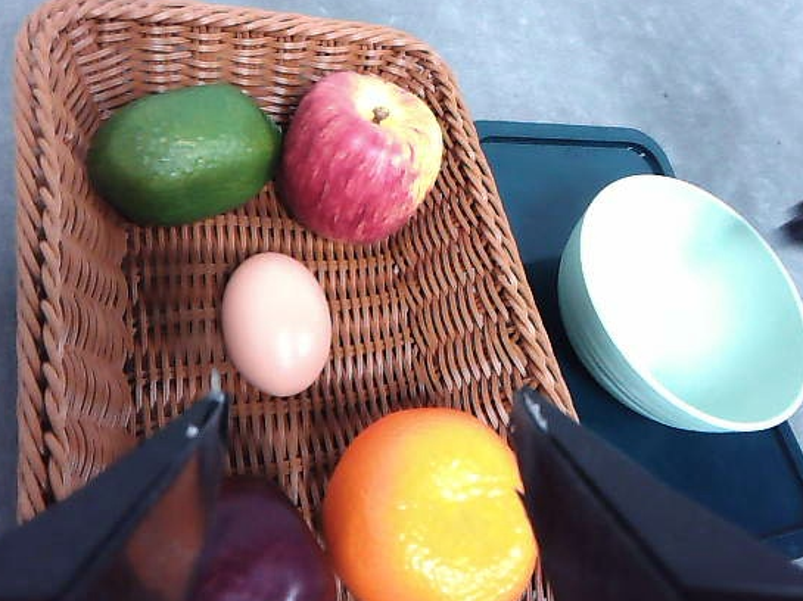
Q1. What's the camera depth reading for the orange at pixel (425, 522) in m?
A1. approximately 0.222 m

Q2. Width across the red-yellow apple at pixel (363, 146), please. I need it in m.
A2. approximately 0.067 m

